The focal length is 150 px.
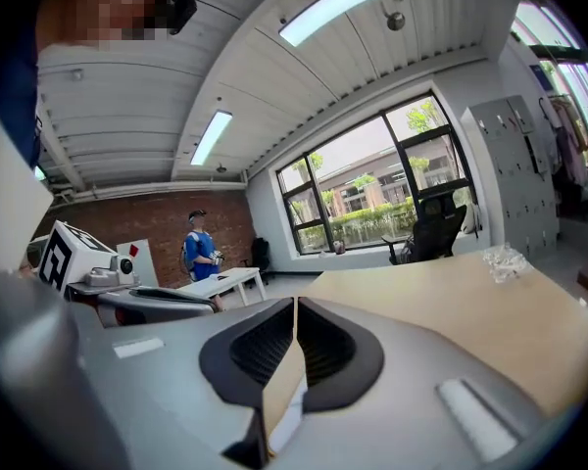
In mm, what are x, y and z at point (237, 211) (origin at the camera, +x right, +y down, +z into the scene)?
(-1398, -583, 3476)

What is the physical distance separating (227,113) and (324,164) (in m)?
1.847

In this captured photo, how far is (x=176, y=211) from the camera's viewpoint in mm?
2458

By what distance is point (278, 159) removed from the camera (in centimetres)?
279.6

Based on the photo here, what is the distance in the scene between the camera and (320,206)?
8.860 feet

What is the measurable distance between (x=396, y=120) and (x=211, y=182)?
3.516m

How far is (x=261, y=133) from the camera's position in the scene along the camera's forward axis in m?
2.135

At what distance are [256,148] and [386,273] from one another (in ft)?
9.640

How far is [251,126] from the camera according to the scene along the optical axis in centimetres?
189.4

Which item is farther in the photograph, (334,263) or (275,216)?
(275,216)

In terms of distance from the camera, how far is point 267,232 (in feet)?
11.455

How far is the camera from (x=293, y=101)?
1.562 metres

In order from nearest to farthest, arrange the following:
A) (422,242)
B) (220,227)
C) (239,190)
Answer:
(422,242)
(220,227)
(239,190)

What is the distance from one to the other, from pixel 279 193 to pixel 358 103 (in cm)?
228.5

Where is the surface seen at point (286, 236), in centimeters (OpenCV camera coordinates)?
(-15.8, 3.2, 313.7)

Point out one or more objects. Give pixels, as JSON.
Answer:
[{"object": "brick wall", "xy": [133, 223]}]

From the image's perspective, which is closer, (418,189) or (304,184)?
(418,189)

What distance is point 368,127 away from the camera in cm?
185.4
